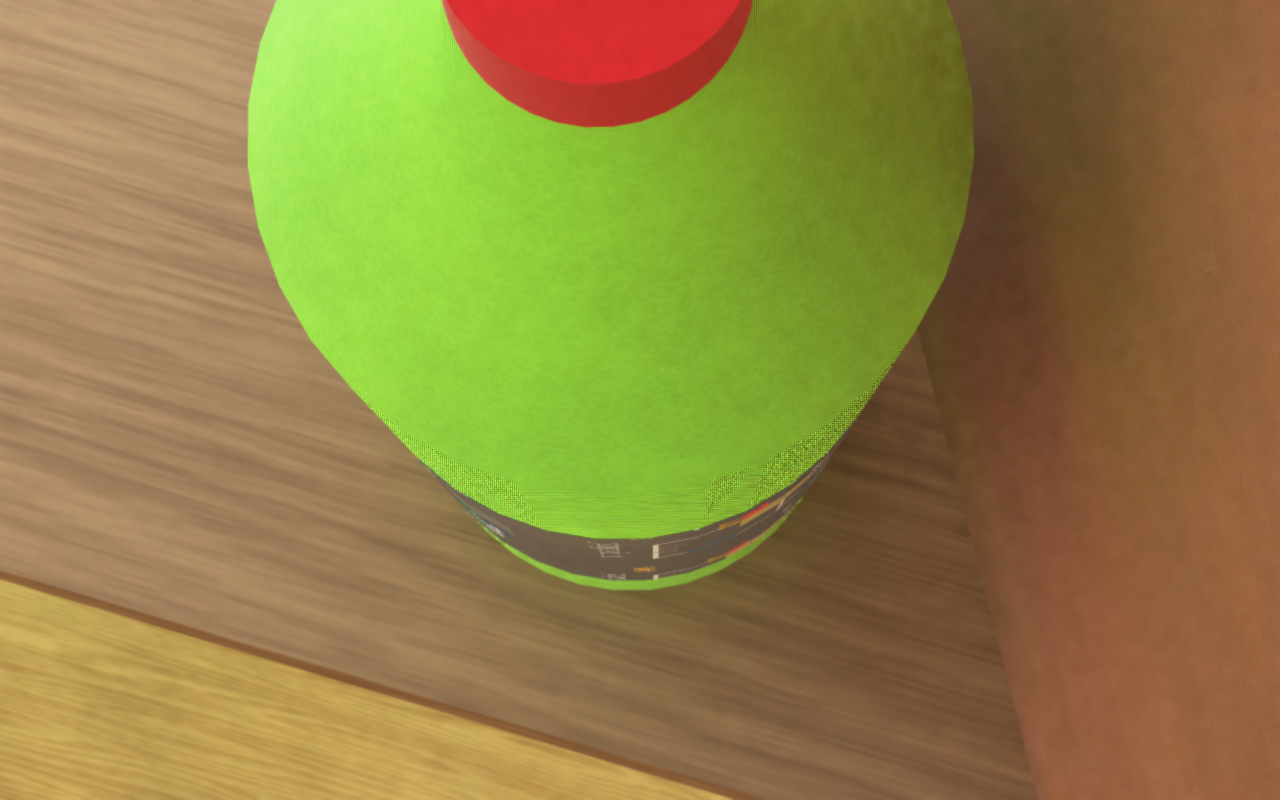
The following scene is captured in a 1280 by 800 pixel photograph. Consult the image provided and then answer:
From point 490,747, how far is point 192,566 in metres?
0.69

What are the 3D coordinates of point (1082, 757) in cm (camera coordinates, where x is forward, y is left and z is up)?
(44.5, -8.1, -6.6)

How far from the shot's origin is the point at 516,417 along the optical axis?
10.87 inches

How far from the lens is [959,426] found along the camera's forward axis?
49.8cm

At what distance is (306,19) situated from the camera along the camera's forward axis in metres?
0.28

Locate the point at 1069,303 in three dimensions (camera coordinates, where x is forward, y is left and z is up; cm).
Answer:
(36.2, -6.4, 1.4)

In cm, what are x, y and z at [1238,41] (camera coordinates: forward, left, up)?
(24.9, -6.2, 3.7)

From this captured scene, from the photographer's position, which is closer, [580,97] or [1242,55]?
[580,97]

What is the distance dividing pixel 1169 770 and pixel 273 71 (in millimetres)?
178

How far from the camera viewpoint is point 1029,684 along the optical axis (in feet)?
1.60

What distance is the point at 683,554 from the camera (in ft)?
1.37

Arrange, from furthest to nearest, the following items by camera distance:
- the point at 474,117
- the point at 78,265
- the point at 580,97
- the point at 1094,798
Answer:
the point at 78,265
the point at 1094,798
the point at 474,117
the point at 580,97

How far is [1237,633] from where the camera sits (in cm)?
30.8

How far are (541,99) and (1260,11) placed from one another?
0.07m

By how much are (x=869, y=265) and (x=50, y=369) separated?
11.58 inches

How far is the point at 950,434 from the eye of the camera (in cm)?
51.3

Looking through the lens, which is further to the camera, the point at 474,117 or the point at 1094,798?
the point at 1094,798

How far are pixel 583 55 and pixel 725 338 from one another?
6.0 centimetres

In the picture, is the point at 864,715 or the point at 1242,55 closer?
the point at 1242,55

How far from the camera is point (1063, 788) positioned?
1.558 ft

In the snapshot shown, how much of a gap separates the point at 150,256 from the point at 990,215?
0.20 meters

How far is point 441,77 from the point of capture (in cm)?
24.2

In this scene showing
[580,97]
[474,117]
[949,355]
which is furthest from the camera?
[949,355]
